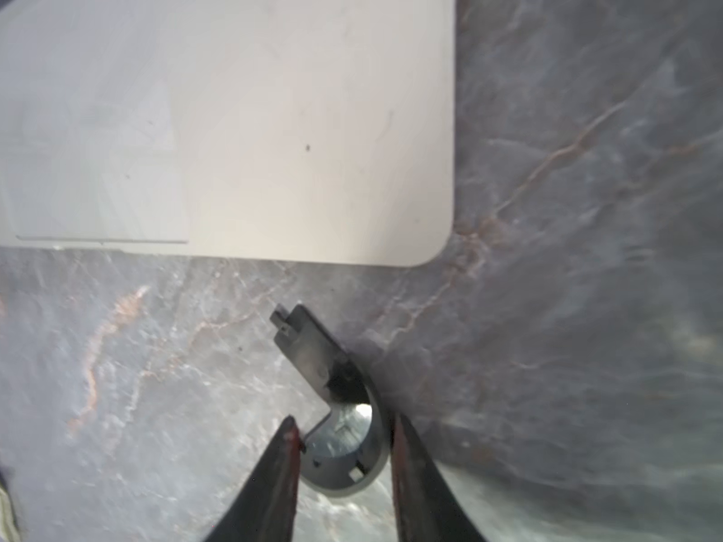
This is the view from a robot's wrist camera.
- Check if the curved black battery cover at pixel (320, 357) is closer to camera than the grey marbled tabletop at pixel (142, 376).
- Yes.
- What's the camera's distance to the spot at pixel (229, 193)?
- Approx. 0.093 m.
- How far is the spot at pixel (11, 478) from where the picture was taken?
- Approx. 0.305 m.
- 0.2 m: is the spot at pixel (537, 244) farther than that from the camera?
- No.
- What depth does the camera see the spot at pixel (528, 289) at?
- Approx. 0.075 m.
- Camera distance of the spot at pixel (569, 422)?
- Approx. 0.079 m.
- Find the depth of the spot at pixel (70, 362).
- Approx. 0.181 m.
